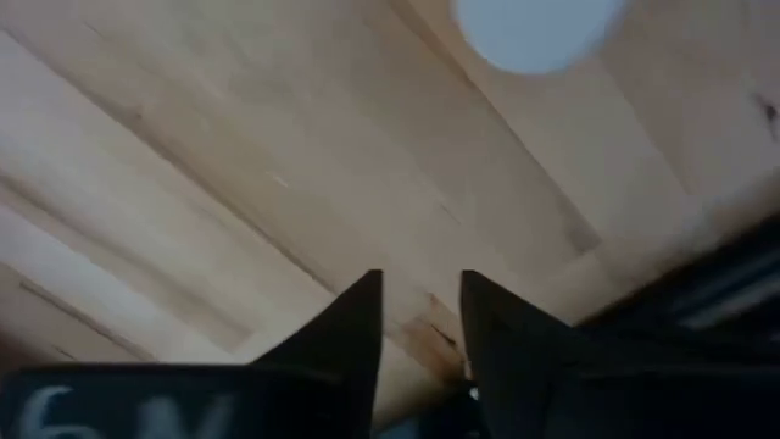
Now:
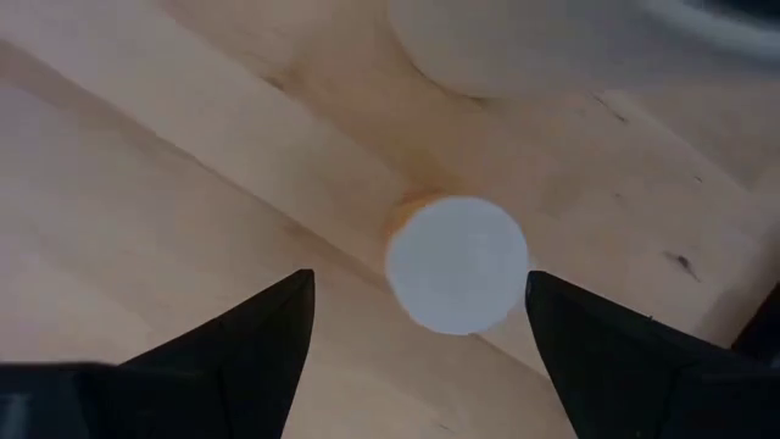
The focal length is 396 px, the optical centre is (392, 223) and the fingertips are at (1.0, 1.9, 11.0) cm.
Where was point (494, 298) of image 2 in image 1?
[556, 41]
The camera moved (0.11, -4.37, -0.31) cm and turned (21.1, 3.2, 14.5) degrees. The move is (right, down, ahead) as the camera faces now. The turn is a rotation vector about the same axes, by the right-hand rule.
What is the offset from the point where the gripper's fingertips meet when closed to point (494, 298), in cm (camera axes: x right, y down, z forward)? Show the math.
Match in image 1: (556, 41)
Lens distortion: small
Corrected for the turn = (556, 41) rotated by (-21.1, -3.2, -14.5) degrees = (488, 171)
Parallax in y = 171 − 298 = -127 px
Pixels from centre = 171 − 223 = -52 px
Depth = (focal length × move down − pixels from centre × move ahead) / parallax = (396 × (-4.37) − (-52) × (-0.31)) / (-127) = (-1730.52 − 16.12) / (-127) = -1746.64 / (-127) = 13.8 cm
Right of the camera = (x − centre x) × depth / focal length = (494 − 392) × 13.8 / 396 = 3.6 cm
Down from the camera = (y − centre y) × depth / focal length = (298 − 223) × 13.8 / 396 = 2.6 cm
From the fingertips = (right, down, depth) − fingertips = (3.6, 2.6, 13.8) − (1.0, 1.9, 11.0) = (2.6, 0.7, 2.8) cm
Would the fingertips close on that exact spot? no
